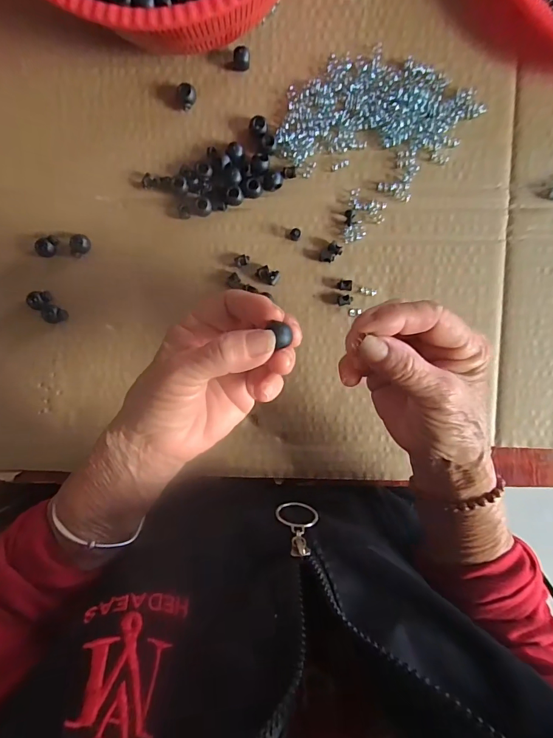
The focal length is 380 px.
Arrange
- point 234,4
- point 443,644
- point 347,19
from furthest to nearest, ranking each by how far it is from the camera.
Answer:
point 347,19 > point 234,4 > point 443,644

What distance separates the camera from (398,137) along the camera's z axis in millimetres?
307

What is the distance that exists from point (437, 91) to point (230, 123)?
16.6 centimetres

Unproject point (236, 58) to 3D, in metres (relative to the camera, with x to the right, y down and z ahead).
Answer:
(-0.032, -0.245, 0.303)

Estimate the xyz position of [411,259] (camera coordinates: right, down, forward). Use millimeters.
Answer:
(112, -91, 321)

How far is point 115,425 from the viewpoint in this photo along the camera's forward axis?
0.739ft

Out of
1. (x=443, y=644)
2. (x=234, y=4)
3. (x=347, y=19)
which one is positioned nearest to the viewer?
(x=443, y=644)

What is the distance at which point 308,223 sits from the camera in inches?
12.60

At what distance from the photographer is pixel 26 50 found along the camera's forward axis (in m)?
0.317

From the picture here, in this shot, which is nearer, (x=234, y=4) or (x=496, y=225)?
(x=234, y=4)

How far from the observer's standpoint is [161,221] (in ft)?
1.074

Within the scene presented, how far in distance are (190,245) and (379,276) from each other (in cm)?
16.2

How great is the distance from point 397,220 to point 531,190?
0.355 ft

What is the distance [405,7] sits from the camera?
11.87 inches

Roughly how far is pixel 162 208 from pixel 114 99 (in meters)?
0.094

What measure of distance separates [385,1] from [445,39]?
0.183ft

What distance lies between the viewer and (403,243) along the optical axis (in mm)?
320

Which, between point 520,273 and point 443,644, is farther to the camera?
point 520,273

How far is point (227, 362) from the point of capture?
7.84 inches

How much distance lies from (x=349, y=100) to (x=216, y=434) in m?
0.280

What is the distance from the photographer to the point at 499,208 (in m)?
0.313

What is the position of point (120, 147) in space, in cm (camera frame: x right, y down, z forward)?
(-13.0, -18.4, 32.0)

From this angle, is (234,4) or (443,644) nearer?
(443,644)
